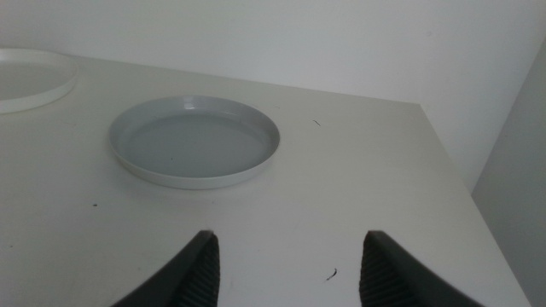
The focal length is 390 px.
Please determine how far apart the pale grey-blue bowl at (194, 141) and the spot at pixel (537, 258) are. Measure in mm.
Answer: 476 mm
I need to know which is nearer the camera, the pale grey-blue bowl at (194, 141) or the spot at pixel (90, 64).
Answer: the pale grey-blue bowl at (194, 141)
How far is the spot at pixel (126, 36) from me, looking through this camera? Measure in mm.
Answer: 609 mm
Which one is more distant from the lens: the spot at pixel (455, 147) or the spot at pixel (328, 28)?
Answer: the spot at pixel (455, 147)
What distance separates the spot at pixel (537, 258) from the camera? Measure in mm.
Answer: 516 mm
